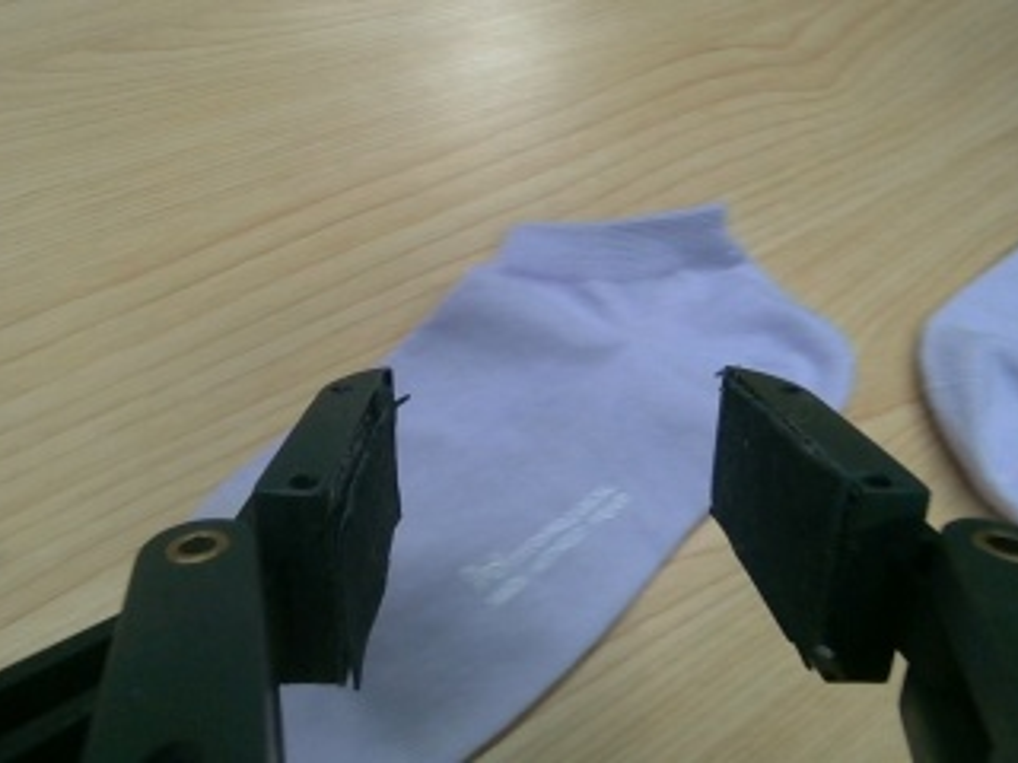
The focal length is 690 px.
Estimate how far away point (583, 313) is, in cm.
17.5
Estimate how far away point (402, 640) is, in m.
0.13
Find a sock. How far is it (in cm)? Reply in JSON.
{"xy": [567, 354], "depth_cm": 17.0}
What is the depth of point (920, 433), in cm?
17.2
